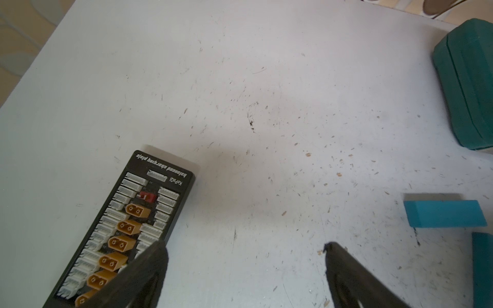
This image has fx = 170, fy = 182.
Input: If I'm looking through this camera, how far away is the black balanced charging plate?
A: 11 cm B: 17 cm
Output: B: 17 cm
